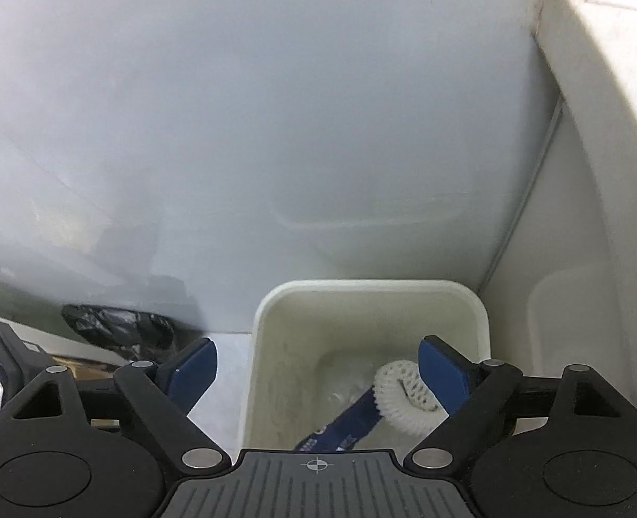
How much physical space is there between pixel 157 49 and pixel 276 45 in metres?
0.051

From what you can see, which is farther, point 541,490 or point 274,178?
point 274,178

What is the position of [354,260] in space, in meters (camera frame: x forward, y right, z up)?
(0.353, 0.032, -0.001)

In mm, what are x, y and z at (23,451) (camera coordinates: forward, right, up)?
(47, -51, -34)

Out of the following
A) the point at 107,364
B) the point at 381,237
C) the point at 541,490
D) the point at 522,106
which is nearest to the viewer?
the point at 541,490

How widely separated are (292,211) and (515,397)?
0.707ft

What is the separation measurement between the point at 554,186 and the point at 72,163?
0.959 feet

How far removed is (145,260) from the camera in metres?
0.390

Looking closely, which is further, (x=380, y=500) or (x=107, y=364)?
(x=107, y=364)

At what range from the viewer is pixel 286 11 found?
0.123 meters

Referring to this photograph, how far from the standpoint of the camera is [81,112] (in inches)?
6.65

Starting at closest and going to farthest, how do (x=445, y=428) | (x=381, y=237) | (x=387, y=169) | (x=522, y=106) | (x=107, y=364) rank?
1. (x=445, y=428)
2. (x=522, y=106)
3. (x=387, y=169)
4. (x=381, y=237)
5. (x=107, y=364)

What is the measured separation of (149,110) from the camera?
17.2cm

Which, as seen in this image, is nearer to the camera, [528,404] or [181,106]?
[528,404]

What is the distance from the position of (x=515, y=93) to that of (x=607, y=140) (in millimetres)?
68

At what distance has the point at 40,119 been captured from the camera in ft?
0.557

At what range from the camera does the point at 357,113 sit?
0.579 ft

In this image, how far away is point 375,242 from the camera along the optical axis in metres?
0.314

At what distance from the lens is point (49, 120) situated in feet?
0.562

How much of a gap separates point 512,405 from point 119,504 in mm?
79

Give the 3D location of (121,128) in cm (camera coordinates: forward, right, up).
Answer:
(18.4, -10.7, 7.0)

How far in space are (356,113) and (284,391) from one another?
0.284 meters

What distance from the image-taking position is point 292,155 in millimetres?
210
